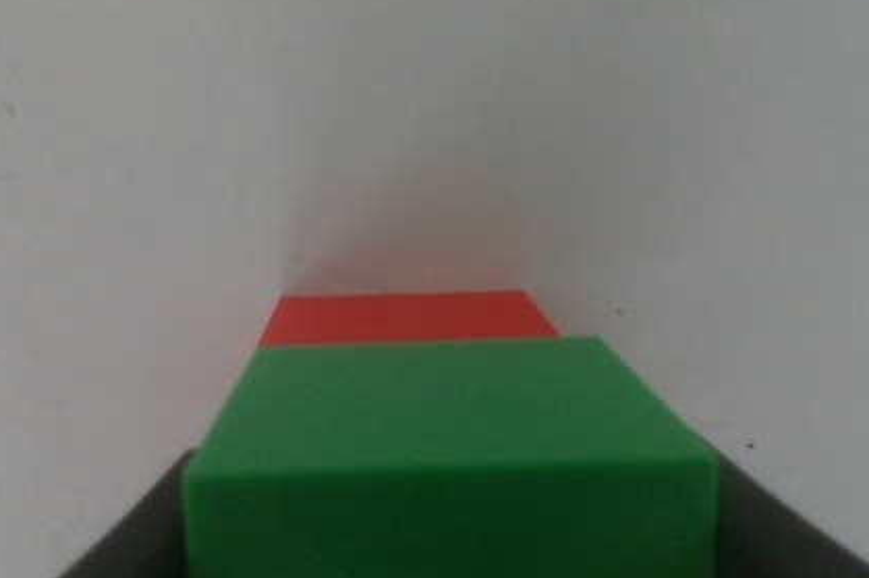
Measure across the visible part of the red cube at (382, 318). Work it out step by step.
Actual size: about 5.2 cm
Opposite edges: (267, 323), (541, 313)
Size in the image = sqrt((541 - 267)^2 + (323 - 313)^2) = 274 px
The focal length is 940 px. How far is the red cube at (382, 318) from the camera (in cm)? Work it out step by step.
Distance from the camera = focal length * actual size / size in the image = 940 * 5.2 / 274 = 17.8 cm
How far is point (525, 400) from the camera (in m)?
0.12
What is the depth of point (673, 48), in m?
0.18
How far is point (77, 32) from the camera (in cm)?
16.9
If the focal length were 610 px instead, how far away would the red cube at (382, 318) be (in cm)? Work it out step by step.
Distance from the camera = focal length * actual size / size in the image = 610 * 5.2 / 274 = 11.6 cm
